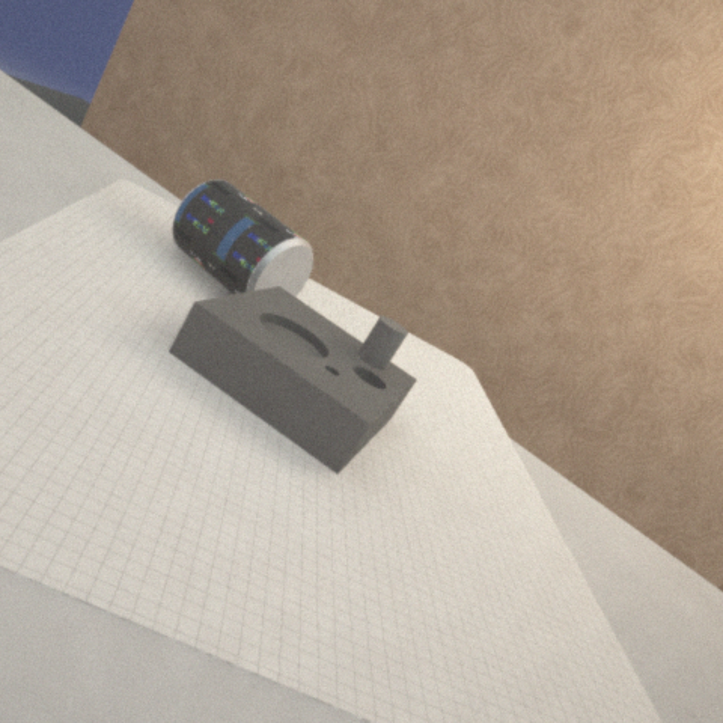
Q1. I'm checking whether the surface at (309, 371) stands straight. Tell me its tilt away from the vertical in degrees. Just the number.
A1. 89

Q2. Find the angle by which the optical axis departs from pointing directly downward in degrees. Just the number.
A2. 73

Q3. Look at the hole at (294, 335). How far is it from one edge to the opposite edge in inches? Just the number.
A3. 2

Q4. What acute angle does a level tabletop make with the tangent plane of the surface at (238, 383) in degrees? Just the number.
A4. 90

